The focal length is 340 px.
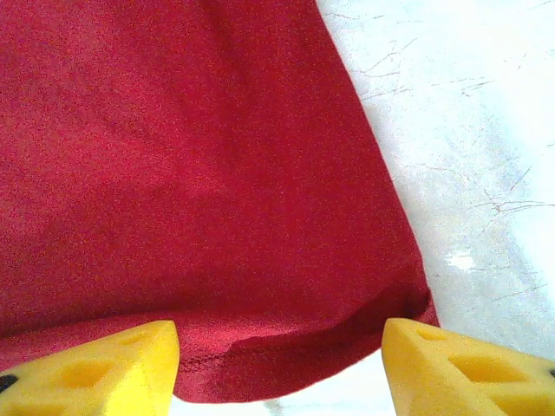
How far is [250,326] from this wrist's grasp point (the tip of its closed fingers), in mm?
68

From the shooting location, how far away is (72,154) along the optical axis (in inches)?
6.70

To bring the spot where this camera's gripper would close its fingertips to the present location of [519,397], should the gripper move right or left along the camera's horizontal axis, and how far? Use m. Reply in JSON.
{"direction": "right", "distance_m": 0.040}

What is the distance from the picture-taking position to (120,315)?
0.176 metres

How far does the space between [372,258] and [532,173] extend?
2.88 inches

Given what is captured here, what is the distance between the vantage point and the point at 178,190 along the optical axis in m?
0.165

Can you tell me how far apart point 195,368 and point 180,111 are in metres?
0.122

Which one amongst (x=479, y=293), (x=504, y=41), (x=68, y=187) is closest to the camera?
(x=504, y=41)

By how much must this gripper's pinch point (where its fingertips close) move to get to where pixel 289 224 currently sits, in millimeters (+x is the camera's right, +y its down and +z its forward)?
(6, -28, 66)

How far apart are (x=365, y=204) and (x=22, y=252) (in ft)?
0.605

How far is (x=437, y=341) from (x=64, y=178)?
17.9 centimetres

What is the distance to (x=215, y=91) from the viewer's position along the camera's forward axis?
0.154 m

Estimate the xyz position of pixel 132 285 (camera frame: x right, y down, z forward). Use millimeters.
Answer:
(-73, 39, 174)

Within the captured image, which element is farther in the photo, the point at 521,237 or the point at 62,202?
the point at 62,202

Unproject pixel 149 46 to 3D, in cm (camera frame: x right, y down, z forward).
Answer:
(-5.7, -7.5, 15.5)

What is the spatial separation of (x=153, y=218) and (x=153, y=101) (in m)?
0.056

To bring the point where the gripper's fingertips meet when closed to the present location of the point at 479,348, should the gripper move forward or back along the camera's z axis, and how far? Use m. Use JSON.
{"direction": "back", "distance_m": 0.021}

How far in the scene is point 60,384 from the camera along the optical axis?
0.222 ft

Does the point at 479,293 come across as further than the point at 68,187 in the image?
No

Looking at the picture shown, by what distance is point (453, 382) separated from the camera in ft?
0.196

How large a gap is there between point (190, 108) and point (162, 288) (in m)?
0.089

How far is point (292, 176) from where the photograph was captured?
6.08 inches

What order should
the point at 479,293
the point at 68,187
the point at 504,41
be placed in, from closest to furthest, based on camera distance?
the point at 504,41 → the point at 479,293 → the point at 68,187

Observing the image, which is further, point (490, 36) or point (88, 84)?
point (88, 84)

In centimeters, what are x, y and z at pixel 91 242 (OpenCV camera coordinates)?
(-9.6, 1.7, 17.8)

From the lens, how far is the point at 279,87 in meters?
0.147

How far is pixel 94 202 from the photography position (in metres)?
0.173
